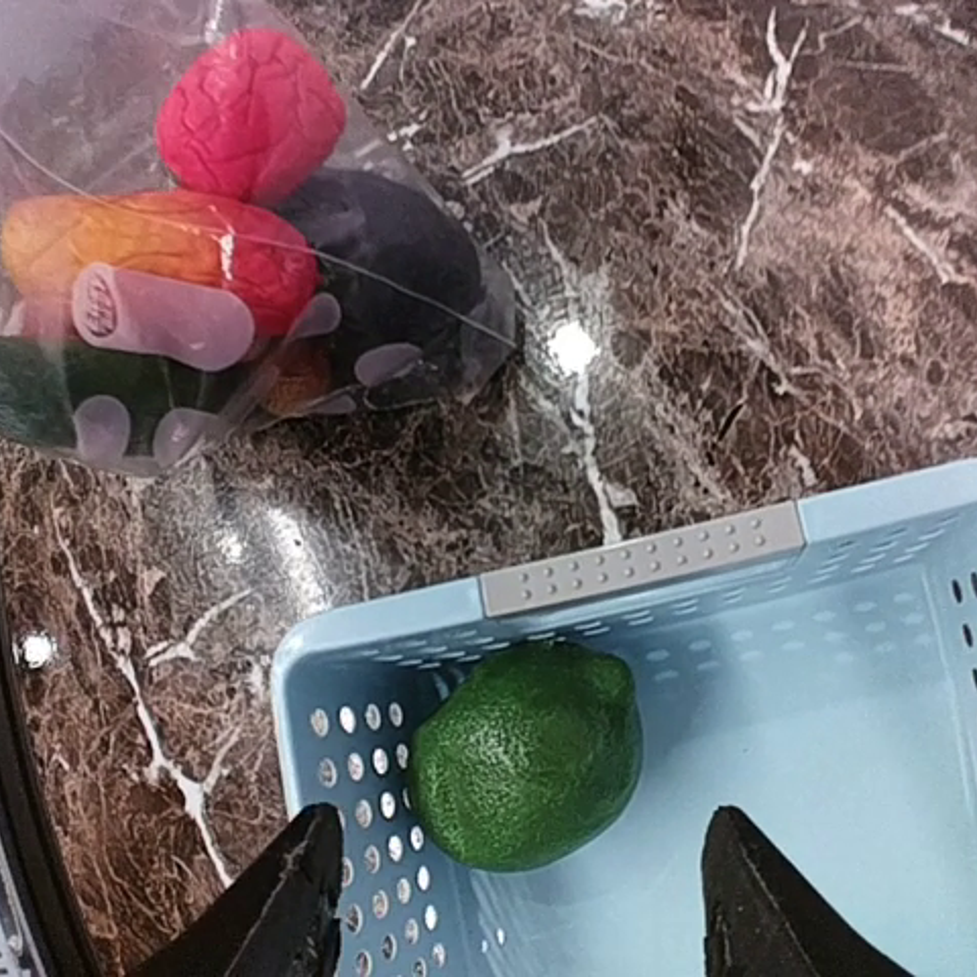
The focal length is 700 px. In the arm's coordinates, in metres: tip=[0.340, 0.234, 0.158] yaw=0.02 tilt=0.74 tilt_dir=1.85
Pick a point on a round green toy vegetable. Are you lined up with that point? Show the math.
Round green toy vegetable: at (528, 762)
Where the gripper would land if it went straight down: (601, 767)
Error right in the picture ≈ -0.018 m
Error up in the picture ≈ 0.002 m
Picture right, in the arm's axes = (cos(yaw), sin(yaw)) = (cos(0.02), sin(0.02)) = (1.000, 0.020)
Picture up, in the arm's axes = (-sin(yaw), cos(yaw)) = (-0.020, 1.000)
Move = error right × picture right + error up × picture up = -0.018 × (1.000, 0.020) + 0.002 × (-0.020, 1.000) = (-0.018, 0.002) m
Goal = tip + move = (0.340, 0.234) + (-0.018, 0.002) = (0.322, 0.236) m
Length of the move = √((-0.018)² + 0.002²) = 0.018 m
Lined up (within 0.02 m)? 0.018 < 0.02, so yes
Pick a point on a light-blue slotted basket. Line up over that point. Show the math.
Light-blue slotted basket: at (857, 660)
Where the gripper would land if it went straight down: (601, 767)
Error right in the picture ≈ 0.083 m
Error up in the picture ≈ 0.024 m
Picture right, in the arm's axes = (cos(yaw), sin(yaw)) = (cos(0.02), sin(0.02)) = (1.000, 0.020)
Picture up, in the arm's axes = (-sin(yaw), cos(yaw)) = (-0.020, 1.000)
Move = error right × picture right + error up × picture up = 0.083 × (1.000, 0.020) + 0.024 × (-0.020, 1.000) = (0.083, 0.026) m
Goal = tip + move = (0.340, 0.234) + (0.083, 0.026) = (0.423, 0.260) m
Length of the move = √(0.083² + 0.026²) = 0.087 m
Lined up before moving (within 0.02 m)? 0.087 ≥ 0.02, so no
